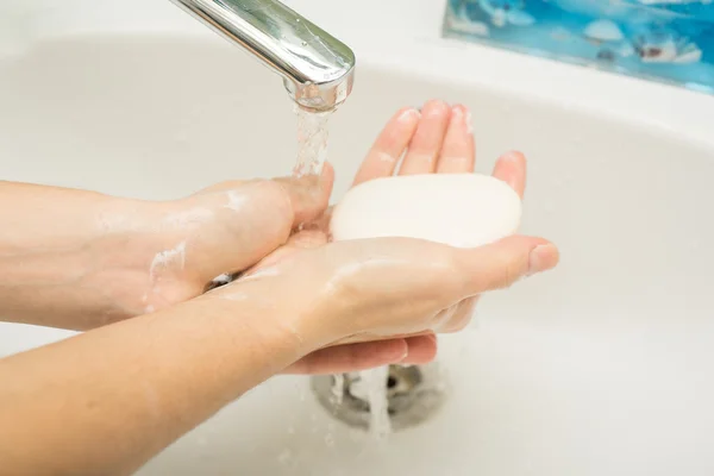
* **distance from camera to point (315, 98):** 38 cm
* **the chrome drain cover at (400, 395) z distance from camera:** 54 cm
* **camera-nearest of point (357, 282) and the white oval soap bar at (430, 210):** point (357, 282)
